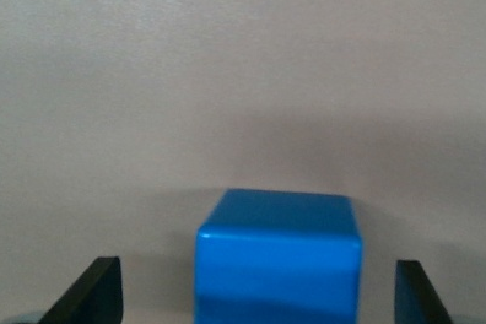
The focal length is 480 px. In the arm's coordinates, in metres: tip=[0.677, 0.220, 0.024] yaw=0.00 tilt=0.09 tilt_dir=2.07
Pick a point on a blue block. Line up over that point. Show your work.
Blue block: pixel (276, 286)
Spot straight below the gripper: (263, 272)
Error right in the image ≈ 0.006 m
Error up in the image ≈ 0.004 m
Image right, in the arm's axes = (cos(yaw), sin(yaw)) = (cos(0.00), sin(0.00)) = (1.000, 0.000)
Image up, in the arm's axes = (-sin(yaw), cos(yaw)) = (0.000, 1.000)
Move = error right · image right + error up · image up = 0.006 · (1.000, 0.000) + 0.004 · (0.000, 1.000) = (0.006, 0.004) m
Goal = tip + move = (0.677, 0.220) + (0.006, 0.004) = (0.683, 0.224) m
Length of the move = √(0.006² + 0.004²) = 0.007 m
Lined up before the move (within 0.02 m)? 0.007 < 0.02, so yes
